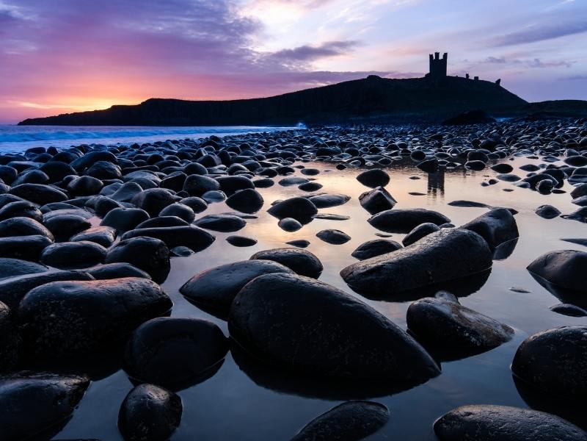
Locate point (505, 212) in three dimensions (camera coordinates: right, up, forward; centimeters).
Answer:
(163, 6, 345)

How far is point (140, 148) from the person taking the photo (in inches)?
559

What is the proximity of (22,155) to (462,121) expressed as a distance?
3636 cm

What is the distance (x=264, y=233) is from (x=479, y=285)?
170cm

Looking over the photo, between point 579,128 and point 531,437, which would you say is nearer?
point 531,437

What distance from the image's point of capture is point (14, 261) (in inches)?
95.0

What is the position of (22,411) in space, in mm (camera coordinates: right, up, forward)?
(-791, -558, 1315)

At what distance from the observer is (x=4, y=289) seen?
1.92 metres

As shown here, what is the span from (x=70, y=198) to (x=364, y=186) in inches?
146

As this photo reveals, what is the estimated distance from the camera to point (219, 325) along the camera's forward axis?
6.63 ft

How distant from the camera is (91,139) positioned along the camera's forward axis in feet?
70.1

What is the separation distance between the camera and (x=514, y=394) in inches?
59.5

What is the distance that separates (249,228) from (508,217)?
2.04 meters

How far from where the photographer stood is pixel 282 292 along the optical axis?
5.91ft

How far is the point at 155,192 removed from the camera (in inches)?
185

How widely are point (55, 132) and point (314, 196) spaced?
21.9 meters

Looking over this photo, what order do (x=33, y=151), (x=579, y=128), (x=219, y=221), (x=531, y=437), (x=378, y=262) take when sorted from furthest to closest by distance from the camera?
(x=579, y=128), (x=33, y=151), (x=219, y=221), (x=378, y=262), (x=531, y=437)

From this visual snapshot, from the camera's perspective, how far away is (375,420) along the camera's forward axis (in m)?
1.35

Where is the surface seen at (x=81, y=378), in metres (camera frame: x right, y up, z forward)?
(-0.73, -0.54, 1.55)

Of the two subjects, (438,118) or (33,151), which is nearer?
(33,151)

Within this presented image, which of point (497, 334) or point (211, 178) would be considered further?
point (211, 178)

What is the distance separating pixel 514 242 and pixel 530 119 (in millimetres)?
40574

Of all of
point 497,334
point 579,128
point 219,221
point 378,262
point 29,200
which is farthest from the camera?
point 579,128
